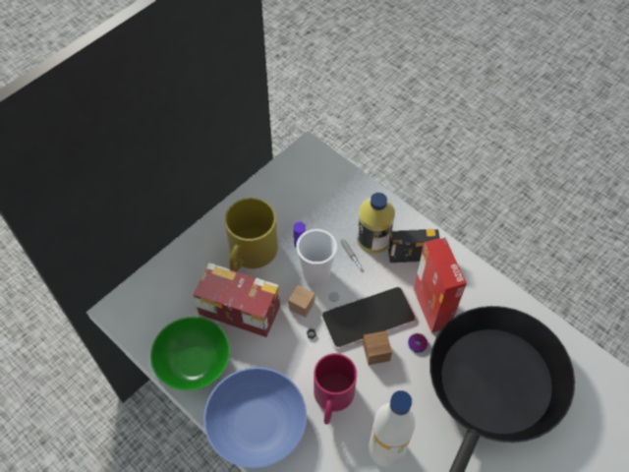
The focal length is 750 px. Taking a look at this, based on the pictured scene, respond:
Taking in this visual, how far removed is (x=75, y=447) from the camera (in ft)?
6.397

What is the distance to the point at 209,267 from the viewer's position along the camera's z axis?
1.310 meters

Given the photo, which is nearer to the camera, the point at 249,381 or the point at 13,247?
the point at 249,381

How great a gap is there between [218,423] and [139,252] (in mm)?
515

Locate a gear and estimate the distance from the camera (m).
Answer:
[418, 338], 1.318 m

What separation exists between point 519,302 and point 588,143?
130.3cm

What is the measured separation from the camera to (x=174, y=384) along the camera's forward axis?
4.118 feet

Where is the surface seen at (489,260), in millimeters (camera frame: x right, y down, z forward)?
(522, 72, 2246)

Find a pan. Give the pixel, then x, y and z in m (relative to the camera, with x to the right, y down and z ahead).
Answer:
(500,377), at (0.318, 0.241, 1.287)

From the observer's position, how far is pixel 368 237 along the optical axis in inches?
54.14

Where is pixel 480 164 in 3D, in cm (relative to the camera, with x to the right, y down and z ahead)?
(53.4, -23.0, 243.1)

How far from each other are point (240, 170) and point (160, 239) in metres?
0.242

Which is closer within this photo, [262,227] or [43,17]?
[262,227]

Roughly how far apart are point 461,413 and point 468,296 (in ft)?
0.729

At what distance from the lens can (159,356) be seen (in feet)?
4.210

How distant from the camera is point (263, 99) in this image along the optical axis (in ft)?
5.310

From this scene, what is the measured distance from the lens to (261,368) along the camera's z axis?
4.122 ft

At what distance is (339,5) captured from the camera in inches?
110.88

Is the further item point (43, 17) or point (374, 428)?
point (43, 17)
